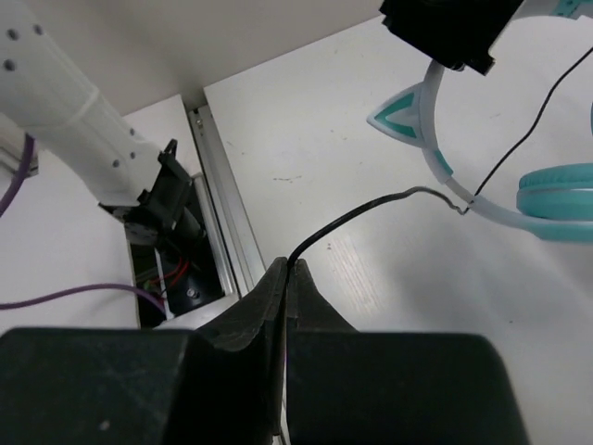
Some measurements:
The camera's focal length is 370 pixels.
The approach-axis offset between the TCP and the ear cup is 92 mm.
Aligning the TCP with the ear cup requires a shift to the right.
